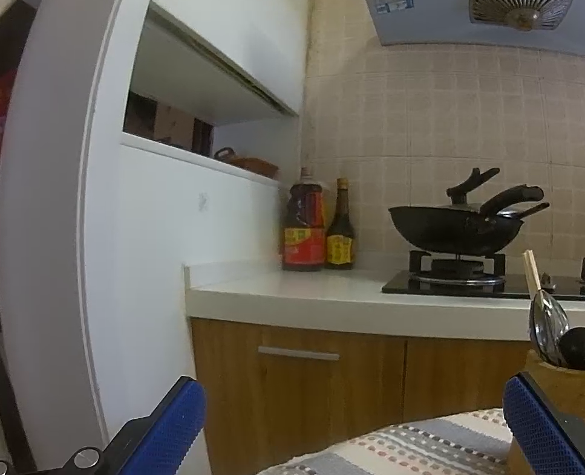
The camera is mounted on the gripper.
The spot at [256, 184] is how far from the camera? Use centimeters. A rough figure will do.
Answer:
Around 95 cm
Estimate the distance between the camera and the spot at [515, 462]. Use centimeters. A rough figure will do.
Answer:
Around 22 cm
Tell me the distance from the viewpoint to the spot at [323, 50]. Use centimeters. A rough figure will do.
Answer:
Around 121 cm
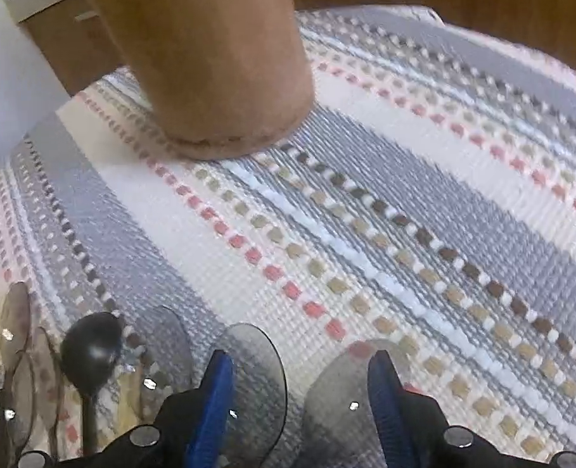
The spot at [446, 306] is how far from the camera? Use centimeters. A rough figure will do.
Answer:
Around 15 cm
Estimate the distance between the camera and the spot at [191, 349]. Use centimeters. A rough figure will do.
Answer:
Around 16 cm
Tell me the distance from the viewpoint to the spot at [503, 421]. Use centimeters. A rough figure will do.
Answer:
Around 12 cm
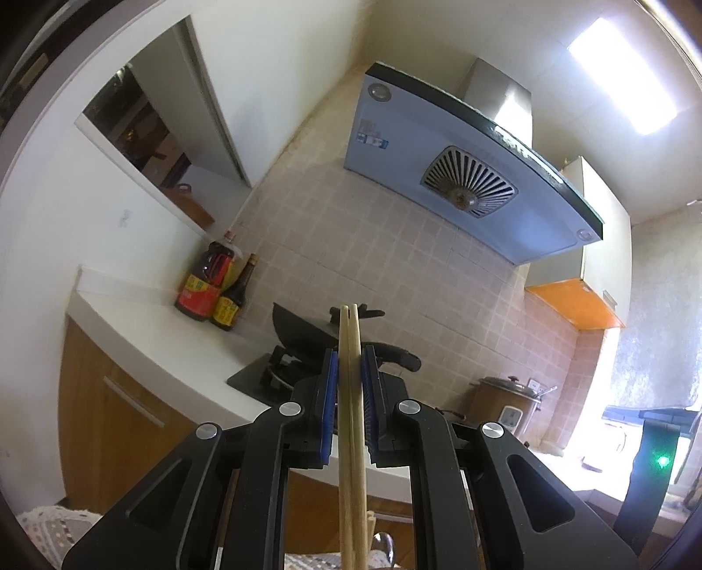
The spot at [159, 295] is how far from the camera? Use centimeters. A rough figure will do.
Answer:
Around 63 cm
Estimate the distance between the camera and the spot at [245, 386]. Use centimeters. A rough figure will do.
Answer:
Around 44 cm
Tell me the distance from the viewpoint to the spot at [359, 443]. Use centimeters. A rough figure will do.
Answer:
Around 10 cm
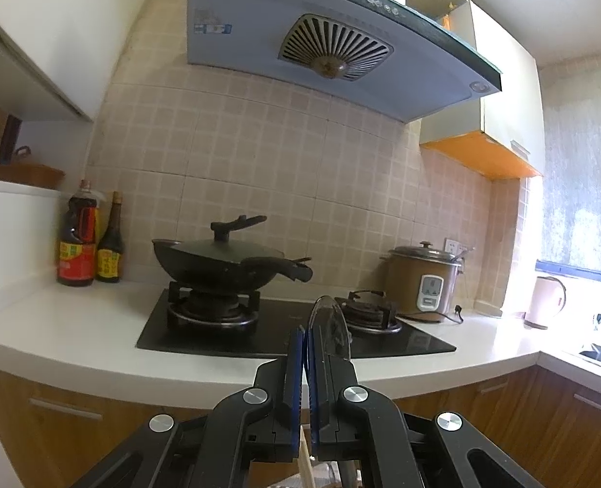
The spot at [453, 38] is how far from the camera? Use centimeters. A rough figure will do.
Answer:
Around 60 cm
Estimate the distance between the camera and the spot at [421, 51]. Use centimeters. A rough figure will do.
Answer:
Around 65 cm
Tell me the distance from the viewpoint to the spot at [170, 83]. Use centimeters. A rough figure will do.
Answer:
Around 85 cm
